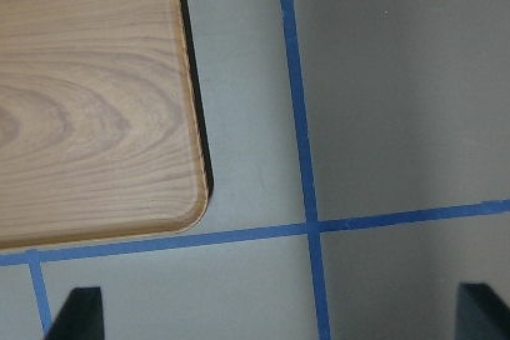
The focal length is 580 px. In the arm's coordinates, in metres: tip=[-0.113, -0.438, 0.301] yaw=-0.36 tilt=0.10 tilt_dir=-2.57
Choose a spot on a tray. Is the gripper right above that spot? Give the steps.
Tray: at (11, 111)
Spot straight below the gripper: (269, 92)
Error right in the image ≈ -0.211 m
Error up in the image ≈ -0.014 m
Image right, in the arm's axes = (cos(yaw), sin(yaw)) = (cos(-0.36), sin(-0.36)) = (0.936, -0.352)
Image up, in the arm's axes = (-sin(yaw), cos(yaw)) = (0.352, 0.936)
Move = error right × image right + error up × image up = -0.211 × (0.936, -0.352) + (-0.014) × (0.352, 0.936) = (-0.202, 0.061) m
New position = tip + move = (-0.113, -0.438) + (-0.202, 0.061) = (-0.315, -0.377) m
Length of the move = √((-0.202)² + 0.061²) = 0.211 m
Lined up (within 0.02 m)? 0.211 ≥ 0.02, so no
